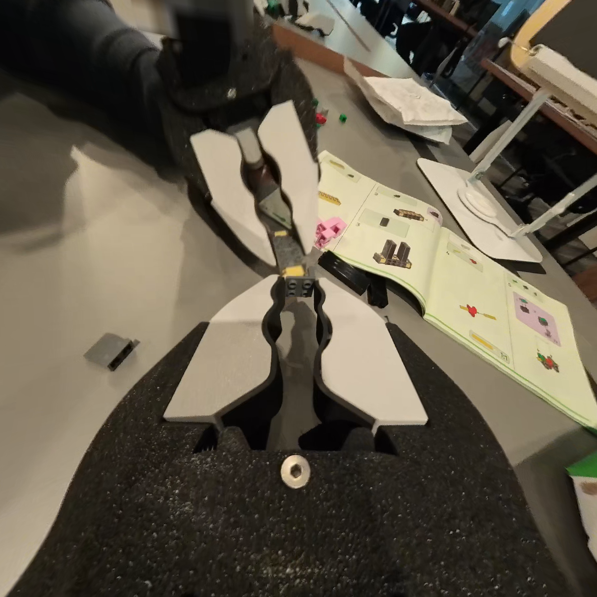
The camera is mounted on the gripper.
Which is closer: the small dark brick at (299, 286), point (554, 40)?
The small dark brick at (299, 286) is nearer the lens.

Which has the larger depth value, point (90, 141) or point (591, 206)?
Point (591, 206), by depth.

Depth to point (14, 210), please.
About 157 millimeters from the camera.

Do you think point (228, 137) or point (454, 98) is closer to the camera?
Point (228, 137) is nearer.

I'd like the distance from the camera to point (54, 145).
That's 194 millimeters.

